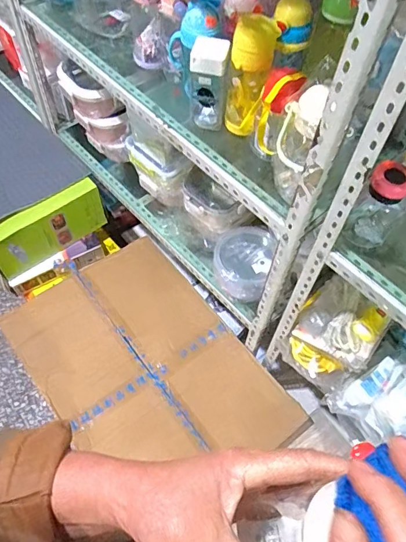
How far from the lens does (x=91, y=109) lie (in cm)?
111.1

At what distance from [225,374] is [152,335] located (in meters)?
0.209

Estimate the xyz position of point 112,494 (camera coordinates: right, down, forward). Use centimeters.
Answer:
(-5.7, 14.0, 27.4)

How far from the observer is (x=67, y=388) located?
3.344 feet

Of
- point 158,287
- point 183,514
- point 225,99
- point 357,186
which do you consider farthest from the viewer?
point 158,287

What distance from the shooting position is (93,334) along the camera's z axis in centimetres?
108.9

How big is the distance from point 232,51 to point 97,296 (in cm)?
68.2

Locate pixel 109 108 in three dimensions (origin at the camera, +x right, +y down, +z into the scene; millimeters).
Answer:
(-235, -410, 1098)

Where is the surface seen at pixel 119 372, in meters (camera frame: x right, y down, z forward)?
(-0.201, 0.245, 1.046)

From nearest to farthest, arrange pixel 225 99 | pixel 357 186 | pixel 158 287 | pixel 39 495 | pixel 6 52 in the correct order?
pixel 39 495
pixel 357 186
pixel 225 99
pixel 158 287
pixel 6 52

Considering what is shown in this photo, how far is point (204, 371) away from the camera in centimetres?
105.8

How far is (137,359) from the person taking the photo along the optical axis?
1065 millimetres

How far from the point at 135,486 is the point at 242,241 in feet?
2.571

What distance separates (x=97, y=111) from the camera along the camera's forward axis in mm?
1107

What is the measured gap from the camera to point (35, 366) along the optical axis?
40.94 inches

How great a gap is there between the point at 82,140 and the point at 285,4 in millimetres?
900

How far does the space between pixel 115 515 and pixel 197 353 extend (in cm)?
82.1

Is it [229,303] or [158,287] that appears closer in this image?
[229,303]

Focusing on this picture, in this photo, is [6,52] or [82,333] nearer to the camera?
[82,333]

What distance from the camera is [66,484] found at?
287 millimetres

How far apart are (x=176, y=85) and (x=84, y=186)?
1.394 ft

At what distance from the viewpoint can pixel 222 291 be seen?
40.09 inches

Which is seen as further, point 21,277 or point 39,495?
point 21,277
